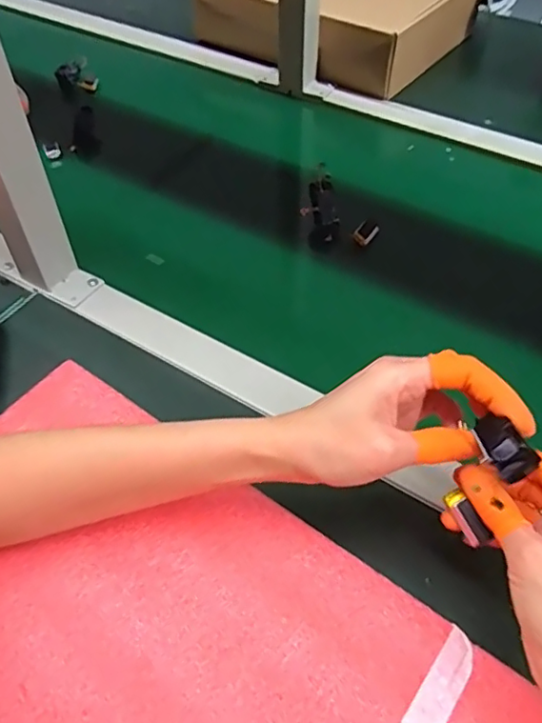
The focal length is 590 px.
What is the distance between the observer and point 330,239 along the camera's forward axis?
22.85 inches

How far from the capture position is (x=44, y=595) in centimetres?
35.4

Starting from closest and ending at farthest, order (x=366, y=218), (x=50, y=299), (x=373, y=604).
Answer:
(x=373, y=604)
(x=50, y=299)
(x=366, y=218)

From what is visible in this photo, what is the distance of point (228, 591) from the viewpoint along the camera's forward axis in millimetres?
355

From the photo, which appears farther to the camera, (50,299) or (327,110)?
(327,110)

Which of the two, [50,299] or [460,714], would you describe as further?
[50,299]

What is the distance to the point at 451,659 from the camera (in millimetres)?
328

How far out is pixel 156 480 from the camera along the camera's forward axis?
33.6cm

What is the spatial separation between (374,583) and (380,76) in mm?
624

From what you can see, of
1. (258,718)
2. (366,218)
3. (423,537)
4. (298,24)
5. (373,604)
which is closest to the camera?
(258,718)

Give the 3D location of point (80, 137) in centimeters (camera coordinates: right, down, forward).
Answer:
(-22.7, -26.7, 70.8)

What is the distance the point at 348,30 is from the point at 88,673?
0.737 m

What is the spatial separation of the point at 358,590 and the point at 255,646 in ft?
0.225

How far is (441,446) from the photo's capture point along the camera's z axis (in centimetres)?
30.9

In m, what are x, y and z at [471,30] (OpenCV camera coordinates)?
(0.294, -0.484, 0.870)

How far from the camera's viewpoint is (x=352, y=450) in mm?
301

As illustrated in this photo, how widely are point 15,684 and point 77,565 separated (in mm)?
70

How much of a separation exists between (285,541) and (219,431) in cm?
9.2

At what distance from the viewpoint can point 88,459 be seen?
1.097 ft

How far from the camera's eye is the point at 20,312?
0.517 metres

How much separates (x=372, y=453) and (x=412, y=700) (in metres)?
0.140

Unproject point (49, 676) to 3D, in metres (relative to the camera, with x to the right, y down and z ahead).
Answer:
(-0.124, 0.176, 0.326)

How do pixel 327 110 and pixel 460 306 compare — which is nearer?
pixel 460 306
